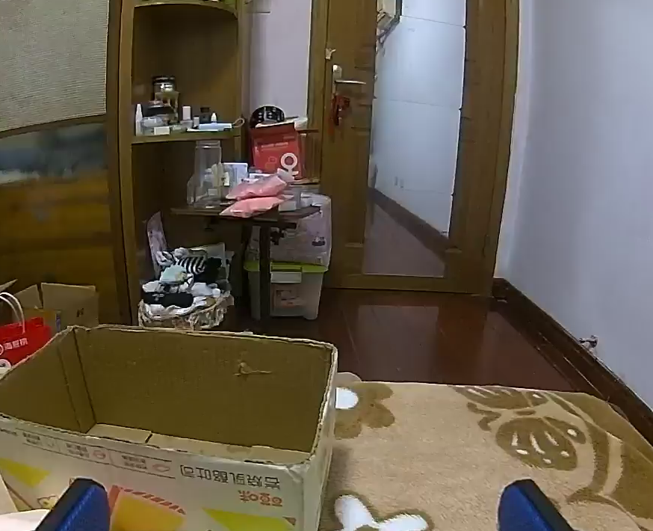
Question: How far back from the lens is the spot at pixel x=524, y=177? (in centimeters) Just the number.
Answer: 196.9

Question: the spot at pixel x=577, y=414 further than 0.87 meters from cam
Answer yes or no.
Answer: No.

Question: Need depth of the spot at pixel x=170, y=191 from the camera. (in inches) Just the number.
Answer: 60.6

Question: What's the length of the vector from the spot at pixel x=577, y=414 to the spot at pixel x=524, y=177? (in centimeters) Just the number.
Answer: 172.7

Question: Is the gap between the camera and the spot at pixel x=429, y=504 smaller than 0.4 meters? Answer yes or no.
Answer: Yes.

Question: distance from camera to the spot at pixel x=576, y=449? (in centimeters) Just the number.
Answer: 39.0

